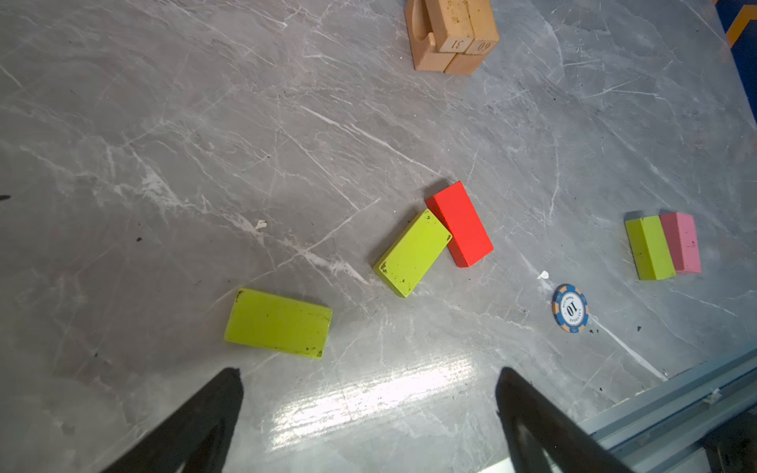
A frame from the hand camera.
Q1. lateral offset of the lime green block @ <274, 322> from the gripper fingers? Tell me briefly.
A1. Approximately 2.2 inches left.

Q2. Approach-axis distance from fingertips to the pink block @ <679, 229>, please. Tell me briefly.
A2. About 7.5 inches, forward only.

Q3. If I wanted my jaws lined up with the round token @ <569, 299>, how far would I slide sideways? Tell me briefly.
A3. 7.4 inches right, more or less.

